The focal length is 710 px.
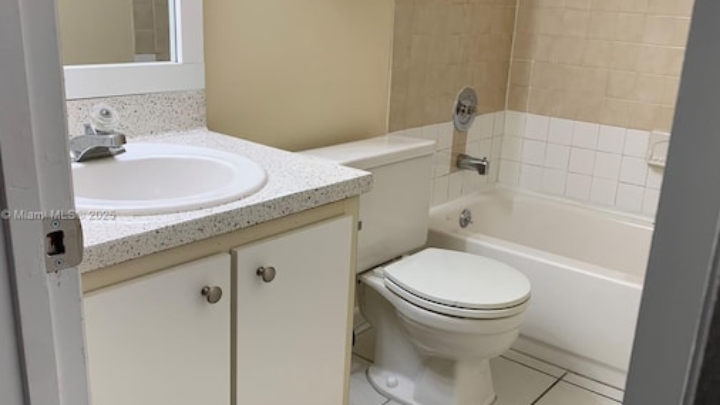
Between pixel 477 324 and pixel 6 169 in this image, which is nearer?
pixel 6 169

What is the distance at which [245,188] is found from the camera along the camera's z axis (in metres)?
1.41

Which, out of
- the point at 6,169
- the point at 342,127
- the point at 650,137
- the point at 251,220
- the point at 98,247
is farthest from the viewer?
the point at 650,137

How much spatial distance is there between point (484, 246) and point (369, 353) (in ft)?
1.86

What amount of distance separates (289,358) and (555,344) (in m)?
1.26

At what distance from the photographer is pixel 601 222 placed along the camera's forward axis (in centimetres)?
291

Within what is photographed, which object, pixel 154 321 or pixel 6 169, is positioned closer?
pixel 6 169

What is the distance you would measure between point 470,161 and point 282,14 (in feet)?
3.70

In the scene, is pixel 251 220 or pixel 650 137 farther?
pixel 650 137

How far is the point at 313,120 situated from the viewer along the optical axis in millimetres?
2194

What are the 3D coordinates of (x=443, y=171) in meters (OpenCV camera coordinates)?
(0.33, -0.12, 2.83)

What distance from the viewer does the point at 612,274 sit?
7.67ft

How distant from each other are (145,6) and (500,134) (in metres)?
1.84

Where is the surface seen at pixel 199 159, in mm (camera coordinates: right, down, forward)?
(-357, -95, 1612)

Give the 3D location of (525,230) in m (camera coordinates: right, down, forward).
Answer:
(0.72, 0.12, 3.09)

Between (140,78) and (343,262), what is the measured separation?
0.64 m

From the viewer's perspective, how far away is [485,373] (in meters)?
2.20

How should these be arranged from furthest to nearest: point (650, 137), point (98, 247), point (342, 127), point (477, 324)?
point (650, 137)
point (342, 127)
point (477, 324)
point (98, 247)

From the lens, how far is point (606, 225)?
2.89m

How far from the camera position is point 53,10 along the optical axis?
0.67 m

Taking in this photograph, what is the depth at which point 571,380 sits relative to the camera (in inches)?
94.9

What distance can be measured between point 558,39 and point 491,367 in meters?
1.39

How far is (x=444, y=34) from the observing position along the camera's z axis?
8.70ft
